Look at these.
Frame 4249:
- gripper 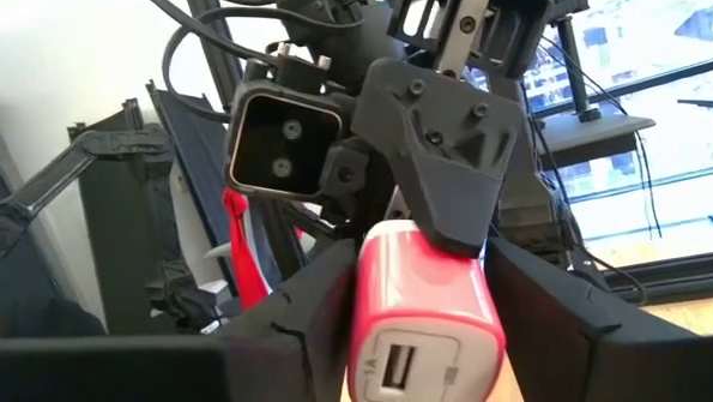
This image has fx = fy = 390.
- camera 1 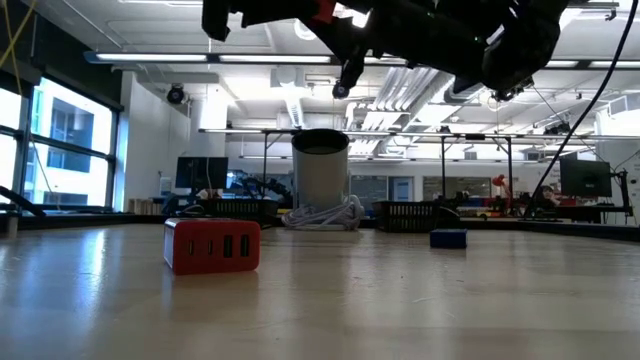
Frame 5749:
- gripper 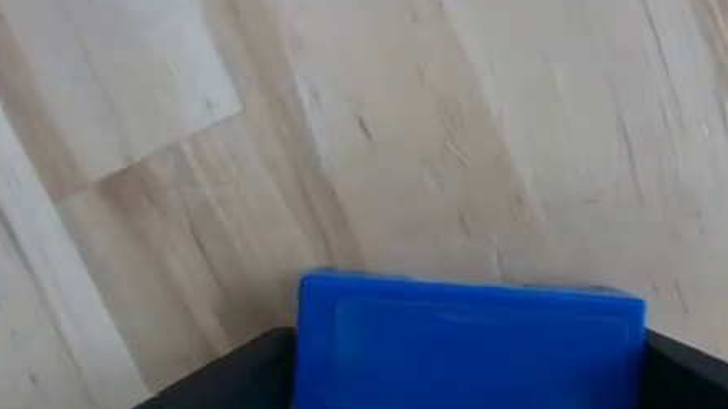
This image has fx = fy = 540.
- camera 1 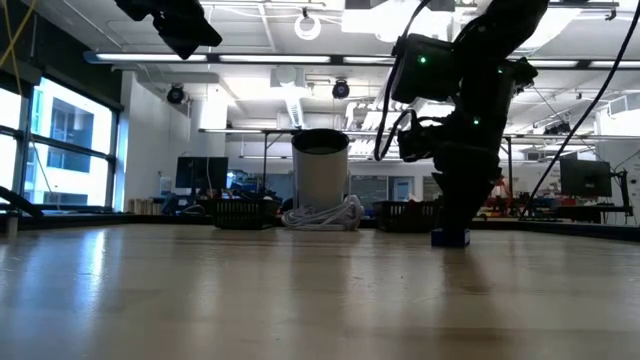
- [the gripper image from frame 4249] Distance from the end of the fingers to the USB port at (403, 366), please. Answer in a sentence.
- The distance from the fingertips to the USB port at (403, 366) is 4.0 cm.
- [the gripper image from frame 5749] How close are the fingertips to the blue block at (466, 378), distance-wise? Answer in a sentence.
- From the fingertips, the distance to the blue block at (466, 378) comes to 2.2 cm.
